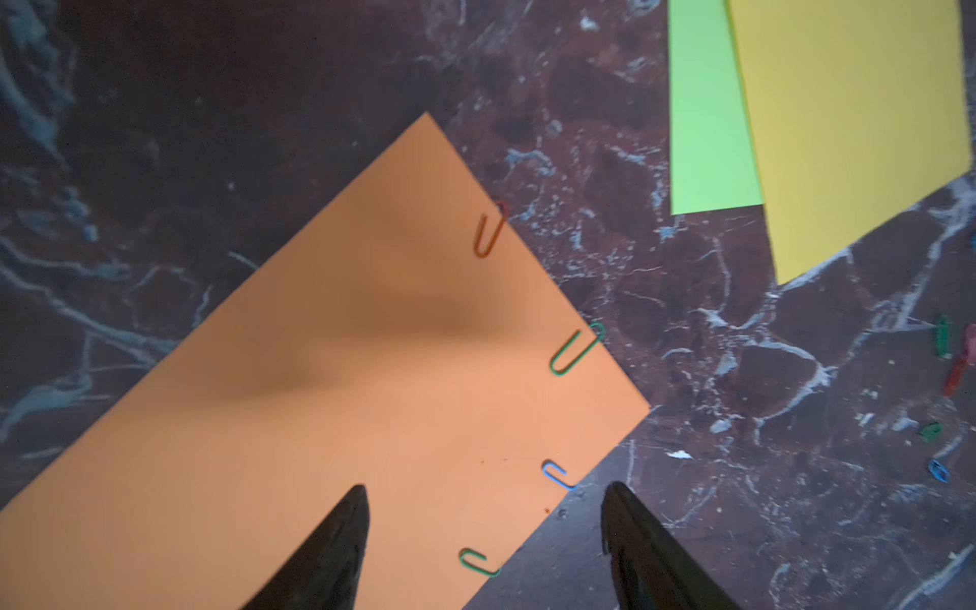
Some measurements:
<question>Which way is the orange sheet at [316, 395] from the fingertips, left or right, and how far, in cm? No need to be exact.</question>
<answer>left: 6 centimetres</answer>
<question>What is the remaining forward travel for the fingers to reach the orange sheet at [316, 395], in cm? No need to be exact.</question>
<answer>3 centimetres</answer>
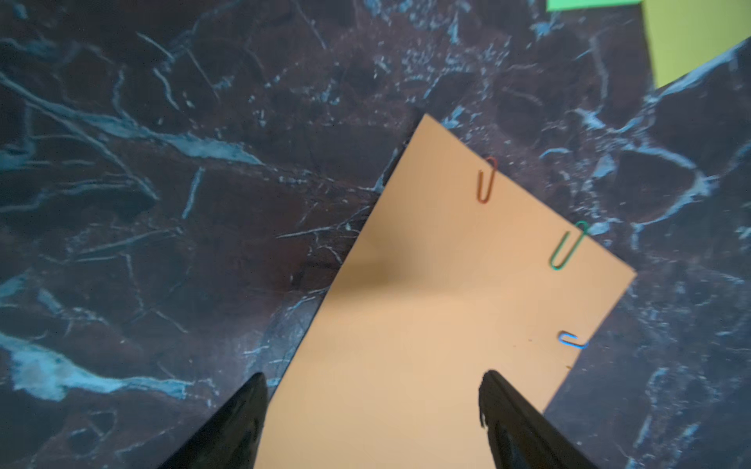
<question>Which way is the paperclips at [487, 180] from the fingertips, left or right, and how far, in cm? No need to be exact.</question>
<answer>right: 6 centimetres</answer>
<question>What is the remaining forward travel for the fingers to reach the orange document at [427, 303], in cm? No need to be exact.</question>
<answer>4 centimetres</answer>
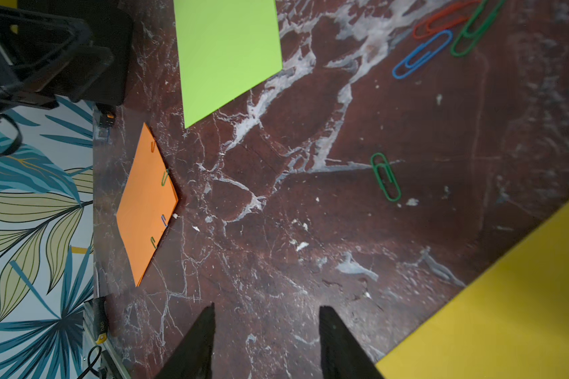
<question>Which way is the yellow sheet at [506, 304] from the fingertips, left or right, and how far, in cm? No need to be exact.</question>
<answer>right: 11 centimetres</answer>
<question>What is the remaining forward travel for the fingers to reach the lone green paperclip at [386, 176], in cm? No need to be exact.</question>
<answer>6 centimetres</answer>
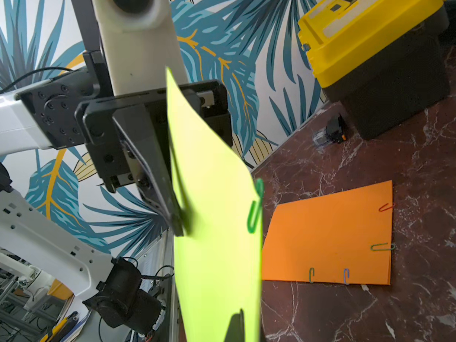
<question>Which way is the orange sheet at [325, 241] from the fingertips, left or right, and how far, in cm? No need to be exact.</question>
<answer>right: 12 centimetres</answer>
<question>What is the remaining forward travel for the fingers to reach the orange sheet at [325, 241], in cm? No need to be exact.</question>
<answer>23 centimetres</answer>
